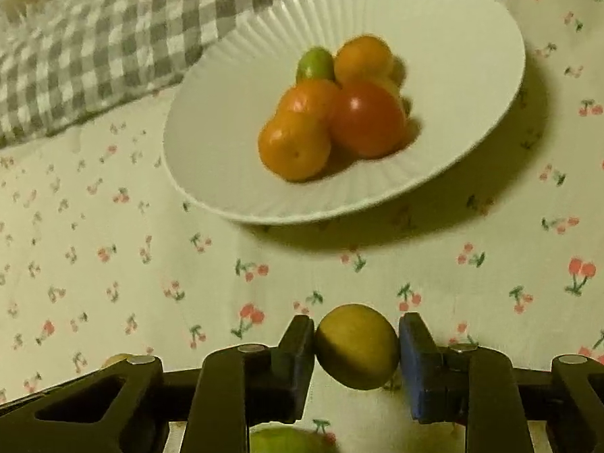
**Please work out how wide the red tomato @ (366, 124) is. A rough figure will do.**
about 37 millimeters

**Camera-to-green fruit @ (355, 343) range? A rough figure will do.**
about 127 millimeters

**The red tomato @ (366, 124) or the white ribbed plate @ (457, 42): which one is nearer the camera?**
the red tomato

